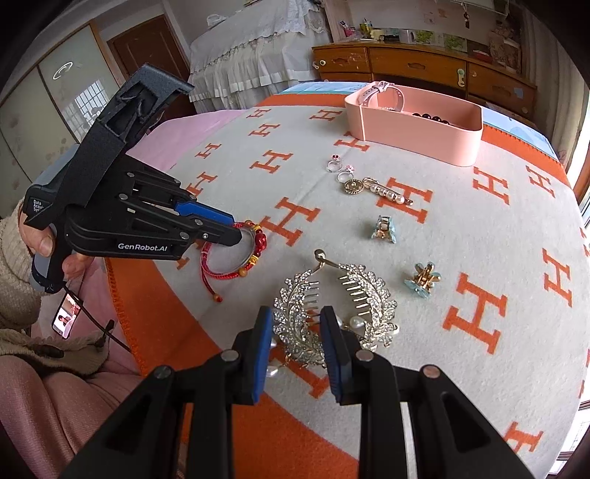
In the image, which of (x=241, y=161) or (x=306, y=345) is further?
(x=241, y=161)

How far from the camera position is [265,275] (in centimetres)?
17.3

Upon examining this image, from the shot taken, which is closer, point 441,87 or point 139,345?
point 139,345

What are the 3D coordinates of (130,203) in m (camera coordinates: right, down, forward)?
(-0.106, -0.033, 0.114)

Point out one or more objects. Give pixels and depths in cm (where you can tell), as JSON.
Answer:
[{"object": "silver rhinestone hair comb", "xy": [368, 294], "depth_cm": 13.3}, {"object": "wooden dresser", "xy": [423, 66]}]

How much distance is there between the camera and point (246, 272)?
0.18m

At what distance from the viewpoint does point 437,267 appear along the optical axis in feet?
0.45

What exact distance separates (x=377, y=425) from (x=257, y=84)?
66.49 inches

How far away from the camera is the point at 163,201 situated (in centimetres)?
16.9

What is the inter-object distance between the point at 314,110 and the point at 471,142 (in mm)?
280

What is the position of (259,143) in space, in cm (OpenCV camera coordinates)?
(-5.6, -16.9, 31.3)

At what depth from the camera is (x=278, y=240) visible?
19.0 cm

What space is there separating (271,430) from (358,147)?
11.31 inches

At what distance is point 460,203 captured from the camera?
162 millimetres

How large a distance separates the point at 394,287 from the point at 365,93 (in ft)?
0.86

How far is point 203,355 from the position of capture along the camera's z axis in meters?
0.15

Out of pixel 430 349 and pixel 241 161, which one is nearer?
pixel 430 349

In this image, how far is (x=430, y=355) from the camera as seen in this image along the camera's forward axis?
4.27 inches
